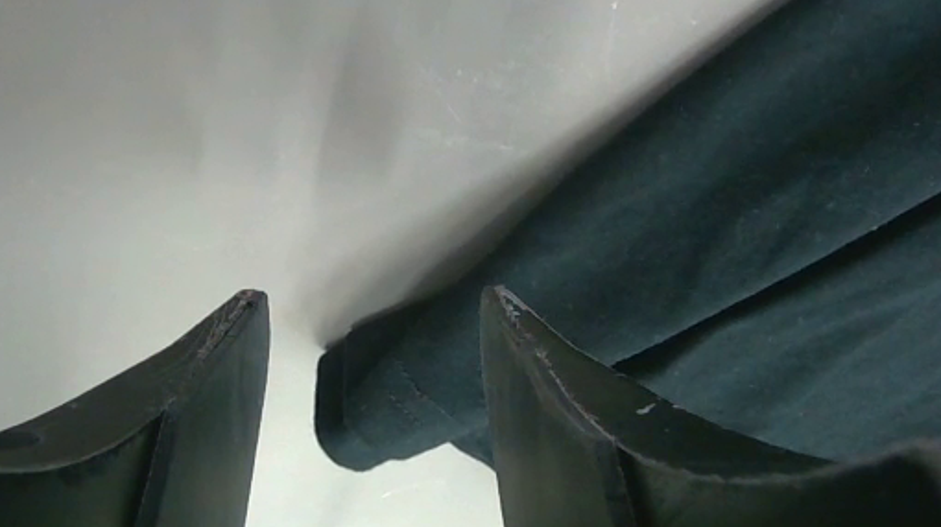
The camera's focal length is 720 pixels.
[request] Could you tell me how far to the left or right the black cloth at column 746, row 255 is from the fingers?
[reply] Right 9.2cm.
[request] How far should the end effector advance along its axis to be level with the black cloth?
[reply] Approximately 2.5cm.
